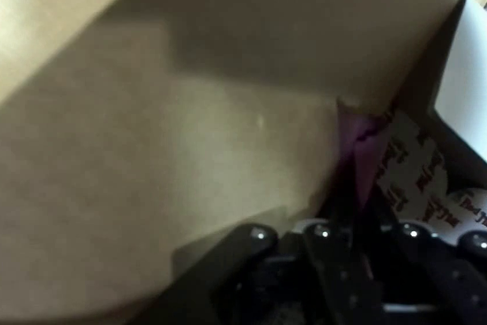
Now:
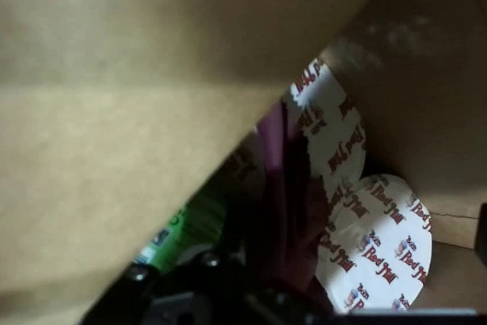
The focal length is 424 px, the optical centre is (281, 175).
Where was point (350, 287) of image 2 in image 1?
hidden
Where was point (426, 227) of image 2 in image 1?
out of view
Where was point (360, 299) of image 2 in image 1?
hidden
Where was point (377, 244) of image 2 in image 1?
hidden
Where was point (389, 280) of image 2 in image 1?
out of view
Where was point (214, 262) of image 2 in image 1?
on the gripper
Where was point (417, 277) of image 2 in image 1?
out of view
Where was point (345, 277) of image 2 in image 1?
hidden
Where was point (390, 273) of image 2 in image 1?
out of view
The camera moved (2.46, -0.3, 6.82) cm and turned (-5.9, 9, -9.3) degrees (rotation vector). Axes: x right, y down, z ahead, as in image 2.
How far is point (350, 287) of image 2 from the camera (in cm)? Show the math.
Match in image 1: hidden, so can't triangulate
Depth by eye ~ 25.1 cm
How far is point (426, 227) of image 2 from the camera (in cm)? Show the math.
Match in image 1: out of view, so can't triangulate
Depth by eye ~ 27.6 cm
